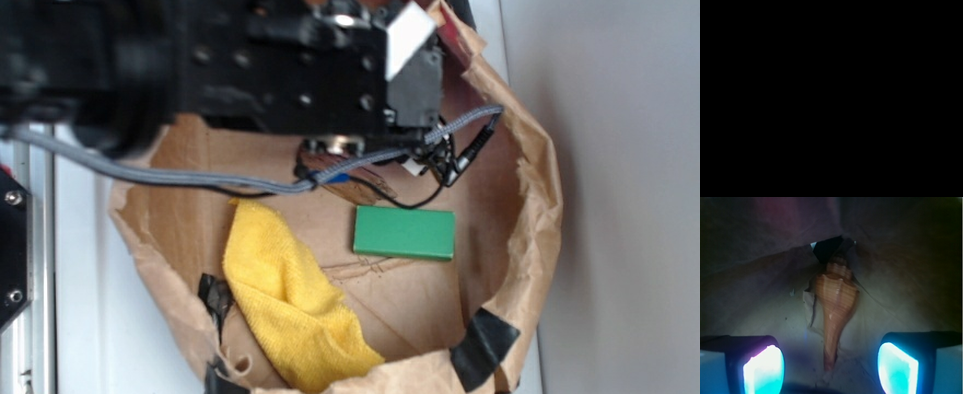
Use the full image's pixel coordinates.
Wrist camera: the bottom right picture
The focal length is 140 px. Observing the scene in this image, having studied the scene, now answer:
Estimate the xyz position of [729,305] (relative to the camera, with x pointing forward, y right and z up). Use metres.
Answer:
(0.101, -0.073, -0.007)

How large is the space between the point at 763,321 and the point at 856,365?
0.082 meters

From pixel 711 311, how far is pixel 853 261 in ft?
0.380

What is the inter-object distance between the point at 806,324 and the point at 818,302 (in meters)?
0.020

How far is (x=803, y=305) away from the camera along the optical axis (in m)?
0.115

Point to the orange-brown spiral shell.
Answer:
[834, 301]

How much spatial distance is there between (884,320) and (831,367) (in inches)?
2.27

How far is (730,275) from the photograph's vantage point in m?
0.093

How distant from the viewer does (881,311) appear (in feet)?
0.375

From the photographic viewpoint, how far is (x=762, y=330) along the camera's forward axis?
0.108 m

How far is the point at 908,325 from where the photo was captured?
0.111 m

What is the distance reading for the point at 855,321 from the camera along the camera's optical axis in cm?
11.2

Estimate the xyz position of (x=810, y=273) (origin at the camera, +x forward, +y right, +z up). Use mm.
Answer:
(121, -13, 21)

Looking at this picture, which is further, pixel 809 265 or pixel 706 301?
pixel 809 265

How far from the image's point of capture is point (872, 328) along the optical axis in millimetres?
112

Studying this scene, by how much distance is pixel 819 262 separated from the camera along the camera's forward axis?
0.398ft
